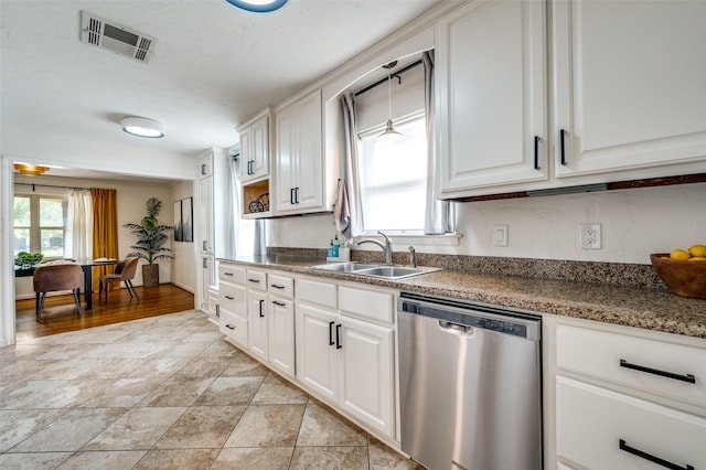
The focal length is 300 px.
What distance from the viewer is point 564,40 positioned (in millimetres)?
1193

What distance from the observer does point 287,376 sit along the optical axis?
2.34m

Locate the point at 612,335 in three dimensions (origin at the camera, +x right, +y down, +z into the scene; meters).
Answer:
(0.79, 0.31, 0.91)

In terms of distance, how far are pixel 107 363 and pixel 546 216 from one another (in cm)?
376

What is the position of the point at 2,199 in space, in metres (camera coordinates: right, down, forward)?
(-3.83, -0.39, 3.24)

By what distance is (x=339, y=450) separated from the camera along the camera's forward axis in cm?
161

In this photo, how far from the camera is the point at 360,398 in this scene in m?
1.70

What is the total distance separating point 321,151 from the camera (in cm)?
244

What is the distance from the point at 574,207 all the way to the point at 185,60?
105 inches

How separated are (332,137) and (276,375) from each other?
2036mm

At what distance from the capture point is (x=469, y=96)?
4.89ft

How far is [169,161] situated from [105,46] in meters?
2.79

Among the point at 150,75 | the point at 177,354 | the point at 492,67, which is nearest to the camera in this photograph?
the point at 492,67

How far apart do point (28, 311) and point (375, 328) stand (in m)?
6.21

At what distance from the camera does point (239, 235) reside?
430 centimetres

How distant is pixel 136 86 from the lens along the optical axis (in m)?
2.53

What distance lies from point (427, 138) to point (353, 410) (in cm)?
176

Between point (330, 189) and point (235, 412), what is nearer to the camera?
point (235, 412)

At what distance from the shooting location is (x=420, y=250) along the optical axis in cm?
206

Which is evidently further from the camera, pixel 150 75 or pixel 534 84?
pixel 150 75

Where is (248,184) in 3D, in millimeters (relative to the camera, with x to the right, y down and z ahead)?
(-1187, -572, 3379)

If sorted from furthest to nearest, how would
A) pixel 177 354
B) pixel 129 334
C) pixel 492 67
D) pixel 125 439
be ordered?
pixel 129 334 → pixel 177 354 → pixel 125 439 → pixel 492 67

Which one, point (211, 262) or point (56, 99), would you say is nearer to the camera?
point (56, 99)
